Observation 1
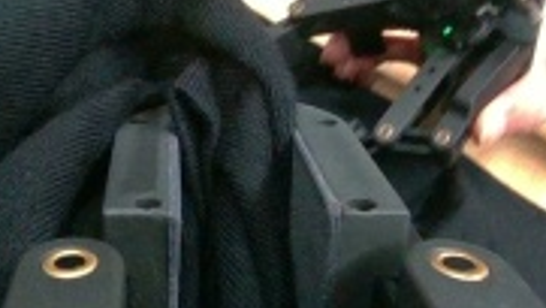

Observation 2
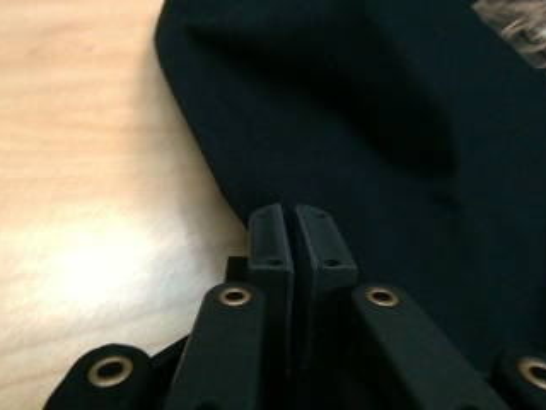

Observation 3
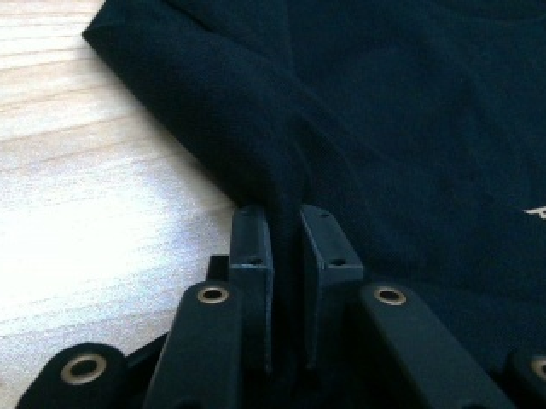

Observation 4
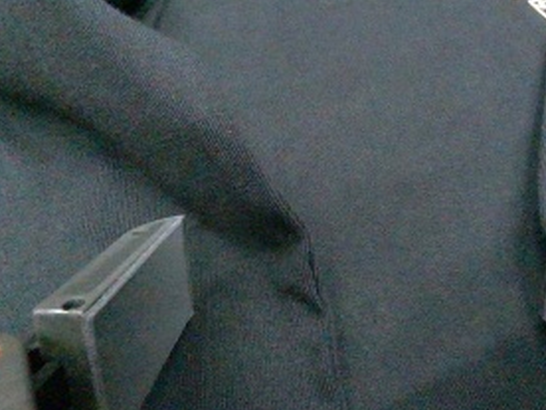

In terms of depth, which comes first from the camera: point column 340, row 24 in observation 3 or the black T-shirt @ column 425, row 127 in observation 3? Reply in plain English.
the black T-shirt @ column 425, row 127 in observation 3
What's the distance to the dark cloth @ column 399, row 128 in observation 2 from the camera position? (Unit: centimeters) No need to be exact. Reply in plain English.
Its depth is about 17 cm.
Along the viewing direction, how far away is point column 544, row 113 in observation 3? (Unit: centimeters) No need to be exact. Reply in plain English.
I'd estimate 18 cm.
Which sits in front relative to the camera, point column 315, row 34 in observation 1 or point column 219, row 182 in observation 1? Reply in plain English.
Point column 219, row 182 in observation 1 is in front.
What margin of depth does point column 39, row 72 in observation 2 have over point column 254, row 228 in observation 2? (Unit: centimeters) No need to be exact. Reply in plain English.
8 cm behind.
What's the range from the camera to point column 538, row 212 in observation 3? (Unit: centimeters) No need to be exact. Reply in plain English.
13 cm or so.
